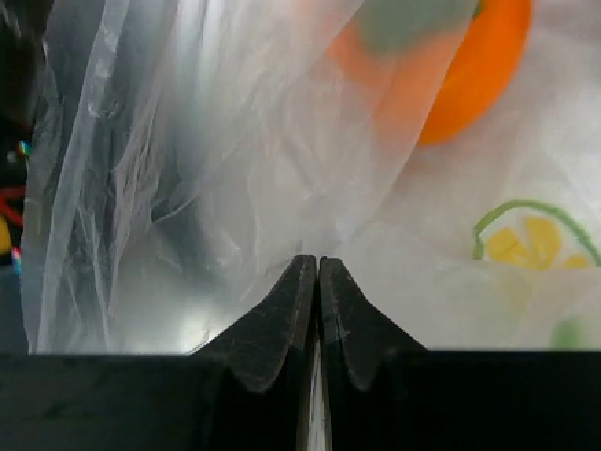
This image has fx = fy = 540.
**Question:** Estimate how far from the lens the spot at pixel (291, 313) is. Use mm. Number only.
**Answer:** 100

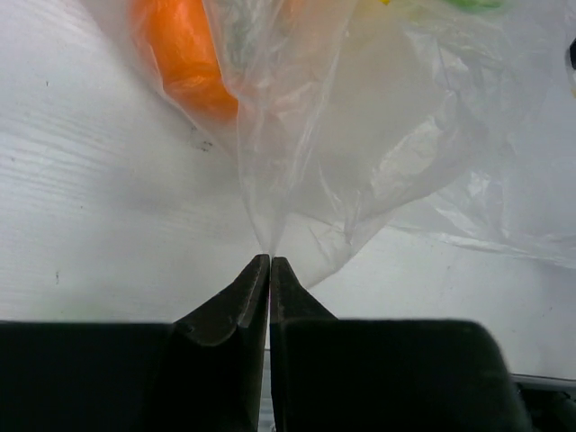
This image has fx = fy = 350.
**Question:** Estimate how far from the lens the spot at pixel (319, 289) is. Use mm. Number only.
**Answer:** 280

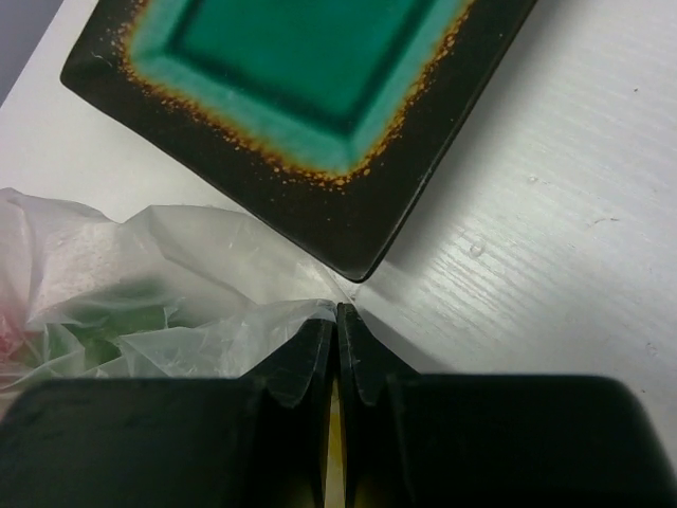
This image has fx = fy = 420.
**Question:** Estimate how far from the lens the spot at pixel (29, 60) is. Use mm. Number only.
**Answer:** 278

